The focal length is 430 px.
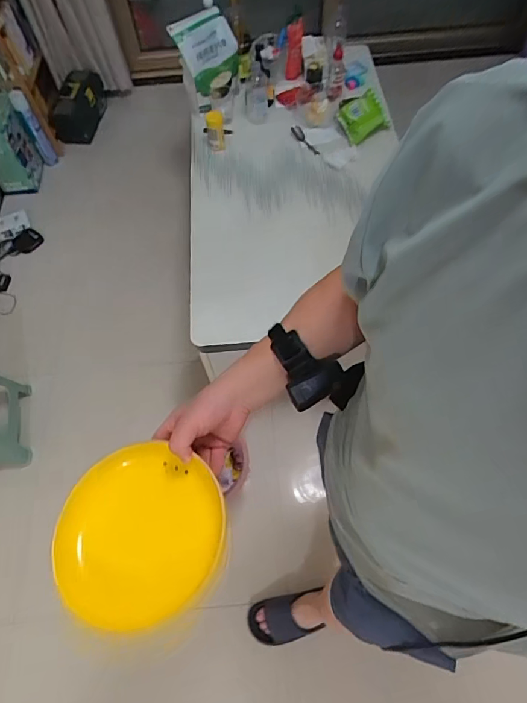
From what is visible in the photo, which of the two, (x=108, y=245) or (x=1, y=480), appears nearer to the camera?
(x=1, y=480)

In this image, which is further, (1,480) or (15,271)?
(15,271)

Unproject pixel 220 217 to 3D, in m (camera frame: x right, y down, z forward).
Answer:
(-0.121, -0.381, 1.236)

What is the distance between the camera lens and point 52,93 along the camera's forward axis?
1.403m

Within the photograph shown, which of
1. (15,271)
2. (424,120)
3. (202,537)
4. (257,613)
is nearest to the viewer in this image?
(424,120)

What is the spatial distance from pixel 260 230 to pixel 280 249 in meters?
0.083

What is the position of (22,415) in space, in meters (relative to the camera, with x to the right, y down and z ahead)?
(-0.859, 0.226, 1.548)

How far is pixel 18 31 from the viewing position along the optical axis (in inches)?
47.91

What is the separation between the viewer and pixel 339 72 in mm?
1275

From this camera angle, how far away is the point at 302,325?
0.528 metres

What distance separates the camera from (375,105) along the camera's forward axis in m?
1.246

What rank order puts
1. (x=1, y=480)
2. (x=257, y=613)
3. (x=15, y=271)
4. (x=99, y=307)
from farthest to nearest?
(x=99, y=307) → (x=15, y=271) → (x=1, y=480) → (x=257, y=613)

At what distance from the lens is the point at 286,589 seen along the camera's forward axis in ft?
4.020

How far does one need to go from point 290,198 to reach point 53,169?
951 millimetres

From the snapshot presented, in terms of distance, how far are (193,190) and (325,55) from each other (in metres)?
0.573

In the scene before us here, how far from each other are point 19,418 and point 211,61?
50.92 inches

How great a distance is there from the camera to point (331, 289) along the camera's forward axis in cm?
50.8

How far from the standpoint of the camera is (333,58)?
1273mm

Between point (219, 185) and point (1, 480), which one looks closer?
point (219, 185)

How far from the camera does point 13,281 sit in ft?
5.483

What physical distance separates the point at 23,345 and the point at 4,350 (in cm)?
6.9

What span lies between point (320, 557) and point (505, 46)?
1935mm

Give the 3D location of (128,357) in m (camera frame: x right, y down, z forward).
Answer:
(-0.601, 0.026, 1.939)
